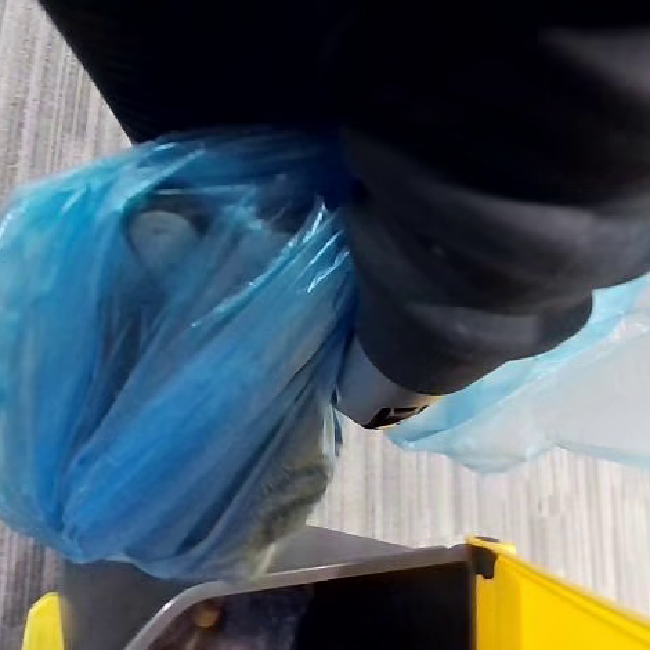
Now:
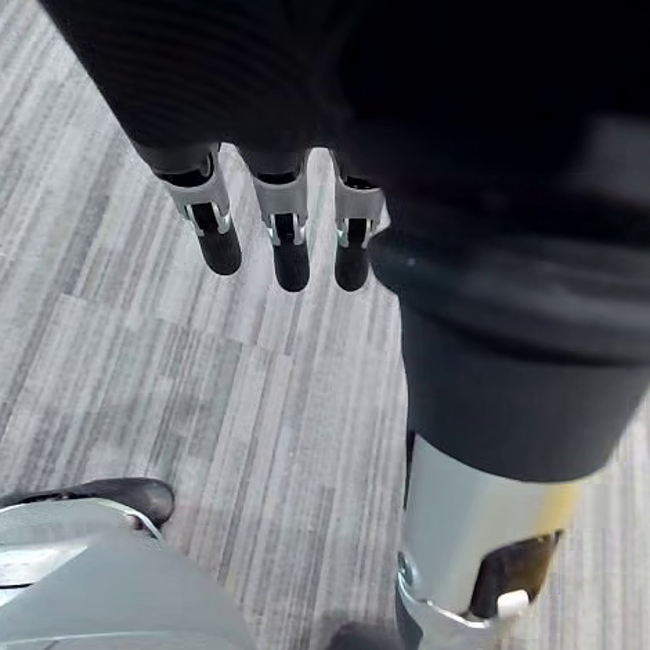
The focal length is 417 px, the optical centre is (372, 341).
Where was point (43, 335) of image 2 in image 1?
out of view
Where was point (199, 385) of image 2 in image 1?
out of view
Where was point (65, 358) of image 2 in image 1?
out of view
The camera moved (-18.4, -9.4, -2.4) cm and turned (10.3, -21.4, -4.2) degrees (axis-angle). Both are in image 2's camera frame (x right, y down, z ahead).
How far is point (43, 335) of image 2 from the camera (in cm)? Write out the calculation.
In image 1: out of view, so can't triangulate
Depth by eye: about 52.6 cm
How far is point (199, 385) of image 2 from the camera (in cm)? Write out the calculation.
In image 1: out of view, so can't triangulate
Depth by eye: about 57.5 cm
